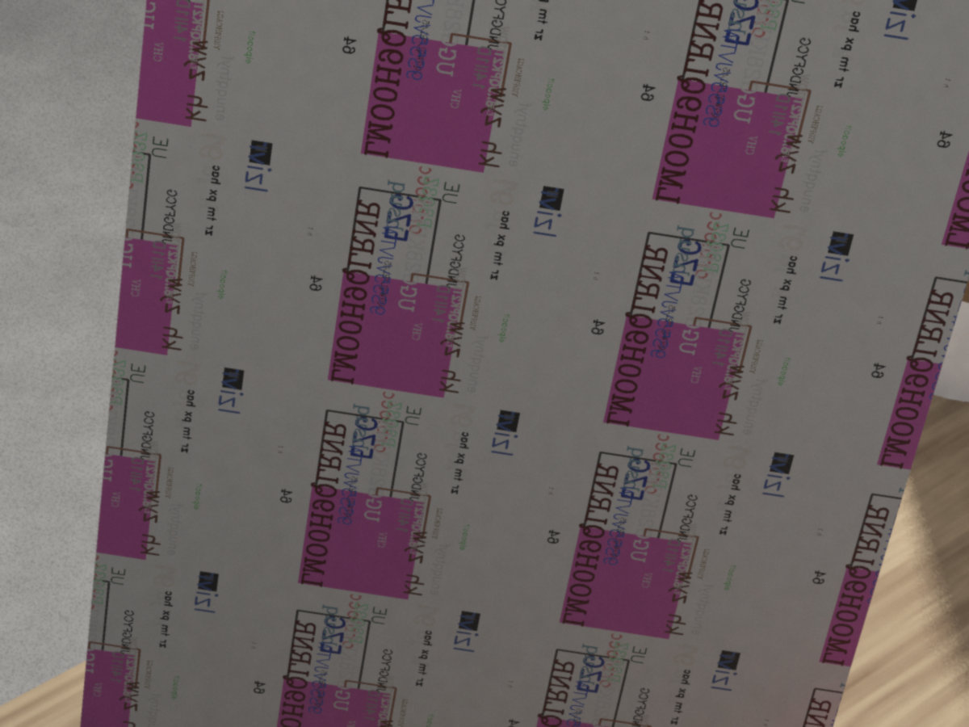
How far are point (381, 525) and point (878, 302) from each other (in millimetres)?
137

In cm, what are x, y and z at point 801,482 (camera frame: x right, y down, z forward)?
(7.5, 2.8, 75.8)

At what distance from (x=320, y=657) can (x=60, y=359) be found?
1.408 m

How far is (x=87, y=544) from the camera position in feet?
6.722

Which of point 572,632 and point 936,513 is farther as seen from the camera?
point 936,513

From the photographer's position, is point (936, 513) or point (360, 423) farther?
point (936, 513)

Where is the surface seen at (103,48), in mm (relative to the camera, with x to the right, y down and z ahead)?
(-298, -246, 2487)

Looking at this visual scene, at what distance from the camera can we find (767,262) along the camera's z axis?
0.718m

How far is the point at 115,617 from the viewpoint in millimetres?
800

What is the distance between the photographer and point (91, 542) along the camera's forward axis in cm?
205.0

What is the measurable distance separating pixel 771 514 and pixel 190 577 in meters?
0.145

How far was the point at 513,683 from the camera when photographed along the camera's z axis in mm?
805

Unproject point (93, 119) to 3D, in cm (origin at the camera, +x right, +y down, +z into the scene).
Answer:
(-29.6, -18.4, 241.1)

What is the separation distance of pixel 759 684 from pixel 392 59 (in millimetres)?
203

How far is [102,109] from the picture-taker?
2.423 metres

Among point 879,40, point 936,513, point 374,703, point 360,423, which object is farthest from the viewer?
point 936,513

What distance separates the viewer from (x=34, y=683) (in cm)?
194.6

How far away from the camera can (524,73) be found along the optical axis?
69.1 centimetres

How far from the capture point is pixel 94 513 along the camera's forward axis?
2.072 metres

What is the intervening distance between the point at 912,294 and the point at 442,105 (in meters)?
0.116

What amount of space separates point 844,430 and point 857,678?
8.67 inches

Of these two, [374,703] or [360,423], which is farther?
[374,703]

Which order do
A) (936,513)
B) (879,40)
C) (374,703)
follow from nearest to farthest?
(879,40) → (374,703) → (936,513)
